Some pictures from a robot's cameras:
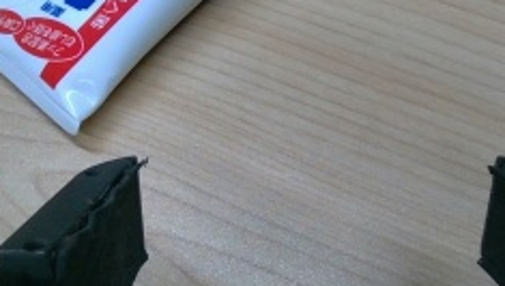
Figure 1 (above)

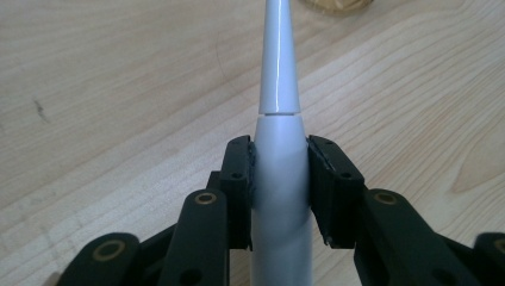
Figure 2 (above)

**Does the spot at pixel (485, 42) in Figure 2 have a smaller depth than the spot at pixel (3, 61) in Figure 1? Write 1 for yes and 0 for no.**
0

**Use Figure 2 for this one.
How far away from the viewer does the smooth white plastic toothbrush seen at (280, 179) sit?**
9.0 cm

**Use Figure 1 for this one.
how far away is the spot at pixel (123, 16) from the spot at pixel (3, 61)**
4.1 cm

